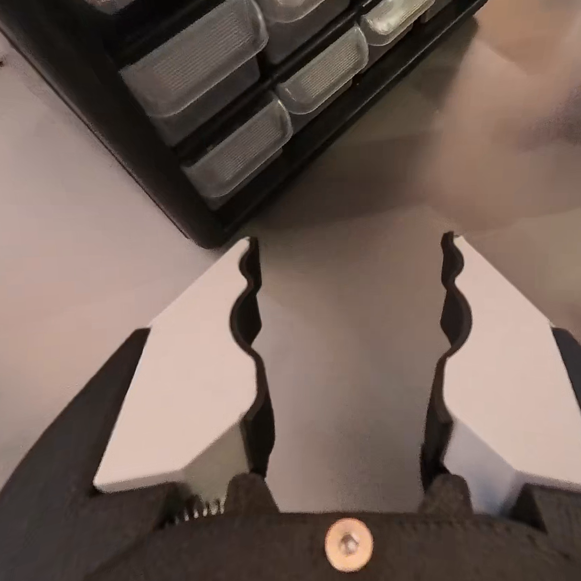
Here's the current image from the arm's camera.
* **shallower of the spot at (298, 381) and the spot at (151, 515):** the spot at (151, 515)
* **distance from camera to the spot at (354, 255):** 0.212 metres
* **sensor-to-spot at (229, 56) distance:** 0.138 metres
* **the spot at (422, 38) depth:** 0.229 metres
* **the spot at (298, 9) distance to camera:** 0.143 metres
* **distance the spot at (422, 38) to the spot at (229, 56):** 0.161 metres
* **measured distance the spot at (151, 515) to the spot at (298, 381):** 0.139 metres
